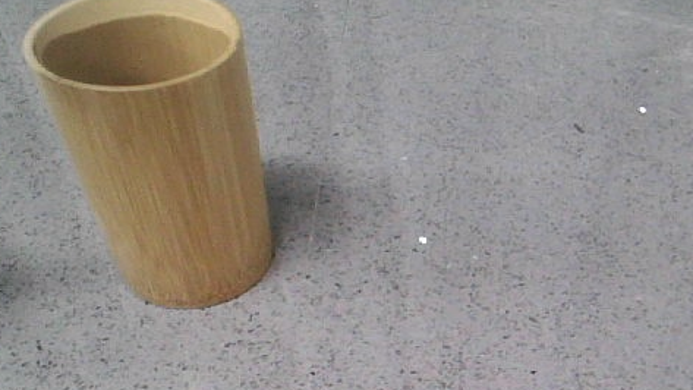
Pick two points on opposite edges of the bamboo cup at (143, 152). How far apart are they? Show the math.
Physical size ≈ 7.6 cm
Opposite edges: (83, 179), (251, 104)
Size in pixels = √((251 − 83)² + (179 − 104)²) = 184 px
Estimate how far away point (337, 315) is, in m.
0.37
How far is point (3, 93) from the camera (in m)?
0.47
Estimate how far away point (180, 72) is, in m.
0.34
